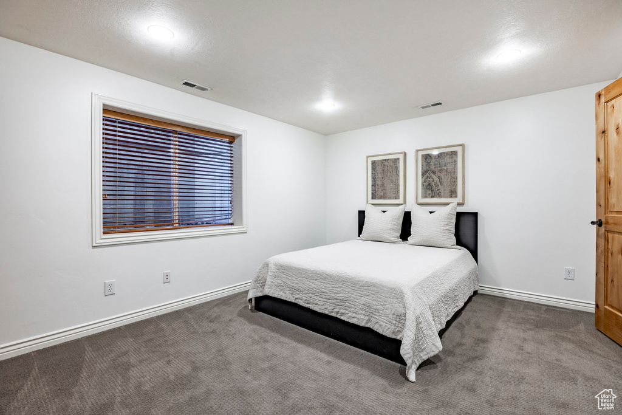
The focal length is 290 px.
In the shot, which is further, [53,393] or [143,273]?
[143,273]

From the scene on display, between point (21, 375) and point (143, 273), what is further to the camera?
point (143, 273)

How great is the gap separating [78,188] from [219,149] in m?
1.59

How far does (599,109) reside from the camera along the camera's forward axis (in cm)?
238

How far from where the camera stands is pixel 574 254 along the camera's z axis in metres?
2.94

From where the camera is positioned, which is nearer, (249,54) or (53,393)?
(53,393)

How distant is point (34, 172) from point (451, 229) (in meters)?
4.00

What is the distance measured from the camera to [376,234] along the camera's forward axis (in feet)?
12.6

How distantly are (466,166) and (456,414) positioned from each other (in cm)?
291

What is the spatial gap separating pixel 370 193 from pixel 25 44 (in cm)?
394

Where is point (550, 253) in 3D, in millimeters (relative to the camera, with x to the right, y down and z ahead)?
(2551, 493, 3064)

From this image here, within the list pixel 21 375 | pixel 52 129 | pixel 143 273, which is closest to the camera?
pixel 21 375

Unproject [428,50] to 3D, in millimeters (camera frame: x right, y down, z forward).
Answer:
(911, -1219, 2225)

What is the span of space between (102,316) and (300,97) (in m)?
2.87

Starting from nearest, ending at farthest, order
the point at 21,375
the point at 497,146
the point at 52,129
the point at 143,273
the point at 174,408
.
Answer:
the point at 174,408 < the point at 21,375 < the point at 52,129 < the point at 143,273 < the point at 497,146

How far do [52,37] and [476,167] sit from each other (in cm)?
422

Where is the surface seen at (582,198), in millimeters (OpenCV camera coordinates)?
(2740, -86, 2900)

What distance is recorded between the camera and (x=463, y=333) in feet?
7.81

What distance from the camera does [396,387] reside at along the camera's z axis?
1692mm

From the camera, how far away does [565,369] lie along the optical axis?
1.84 m

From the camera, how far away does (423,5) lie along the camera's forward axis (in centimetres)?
173

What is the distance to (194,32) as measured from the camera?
78.7 inches

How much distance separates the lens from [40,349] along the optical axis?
7.18ft
